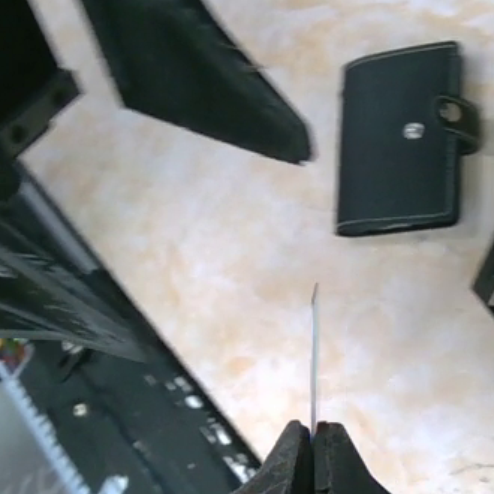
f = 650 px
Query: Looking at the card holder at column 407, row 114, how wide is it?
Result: 8.2 cm
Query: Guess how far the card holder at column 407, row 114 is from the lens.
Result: 36.4 cm
